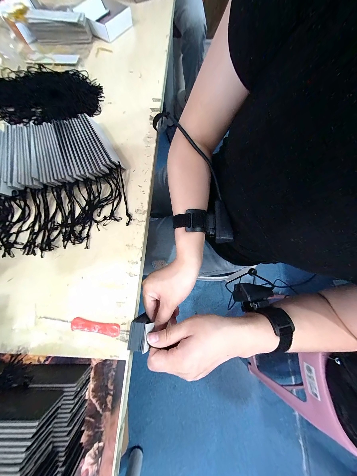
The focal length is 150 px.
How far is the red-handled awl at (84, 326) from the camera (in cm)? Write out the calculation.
Endpoints: (38, 317), (120, 331)
True size ≈ 11.2 cm
Size in the image = √((120 − 38)² + (331 − 317)²) = 83 px
Depth = focal length × true size / size in the image = 150 × 11.2 / 83 = 20.2 cm
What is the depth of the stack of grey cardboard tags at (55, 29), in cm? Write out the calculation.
Endpoints: (27, 26), (90, 27)
True size ≈ 15.2 cm
Size in the image = √((90 − 27)² + (27 − 26)²) = 63 px
Depth = focal length × true size / size in the image = 150 × 15.2 / 63 = 36.2 cm
